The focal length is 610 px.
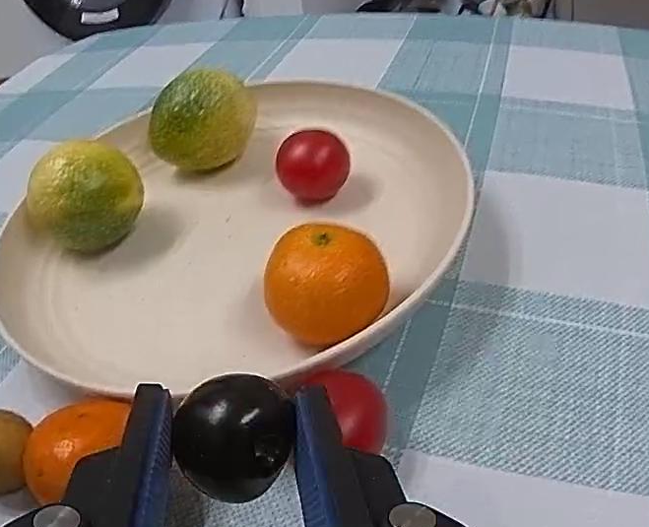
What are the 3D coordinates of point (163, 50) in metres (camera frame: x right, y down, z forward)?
(-0.119, -0.164, 0.431)

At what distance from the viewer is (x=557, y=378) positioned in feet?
0.554

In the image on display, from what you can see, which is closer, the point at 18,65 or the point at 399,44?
the point at 399,44

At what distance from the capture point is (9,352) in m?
0.204

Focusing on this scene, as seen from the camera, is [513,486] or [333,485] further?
[513,486]

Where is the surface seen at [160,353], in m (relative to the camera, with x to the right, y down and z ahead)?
(-0.053, 0.030, 0.191)

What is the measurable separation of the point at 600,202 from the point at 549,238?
3.4 centimetres

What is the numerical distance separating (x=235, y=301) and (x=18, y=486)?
3.75 inches

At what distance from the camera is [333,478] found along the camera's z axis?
88 mm

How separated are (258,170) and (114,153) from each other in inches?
2.62

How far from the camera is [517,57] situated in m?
0.335

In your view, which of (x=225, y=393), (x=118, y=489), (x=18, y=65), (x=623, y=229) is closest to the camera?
(x=118, y=489)

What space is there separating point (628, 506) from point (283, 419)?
0.099 metres

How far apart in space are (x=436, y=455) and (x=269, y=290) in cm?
6.7

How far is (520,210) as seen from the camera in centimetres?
22.9

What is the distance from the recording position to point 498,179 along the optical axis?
0.244 metres

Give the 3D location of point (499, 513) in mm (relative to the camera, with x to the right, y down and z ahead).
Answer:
(46, 63, 141)

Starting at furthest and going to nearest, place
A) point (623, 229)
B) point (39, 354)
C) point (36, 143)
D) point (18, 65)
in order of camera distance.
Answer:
1. point (18, 65)
2. point (36, 143)
3. point (623, 229)
4. point (39, 354)

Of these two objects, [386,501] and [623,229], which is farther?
[623,229]

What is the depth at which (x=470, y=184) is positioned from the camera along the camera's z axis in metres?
0.201

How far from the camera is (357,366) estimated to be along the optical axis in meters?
0.182

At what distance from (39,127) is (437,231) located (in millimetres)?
283

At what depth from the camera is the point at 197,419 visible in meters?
0.104
